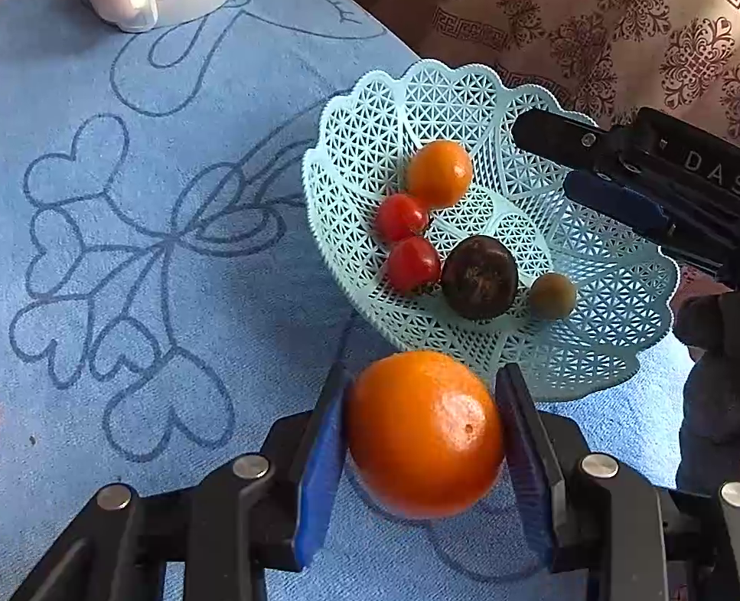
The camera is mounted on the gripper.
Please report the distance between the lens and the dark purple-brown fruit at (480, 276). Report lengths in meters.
0.232 meters
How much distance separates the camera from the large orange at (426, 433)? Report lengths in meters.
0.095 meters
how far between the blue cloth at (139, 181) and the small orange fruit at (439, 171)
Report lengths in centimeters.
17.1 centimeters
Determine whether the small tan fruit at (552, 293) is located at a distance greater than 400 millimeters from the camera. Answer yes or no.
no
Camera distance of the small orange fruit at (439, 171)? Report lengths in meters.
0.249 meters
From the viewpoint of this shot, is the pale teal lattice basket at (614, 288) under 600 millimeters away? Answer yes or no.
yes
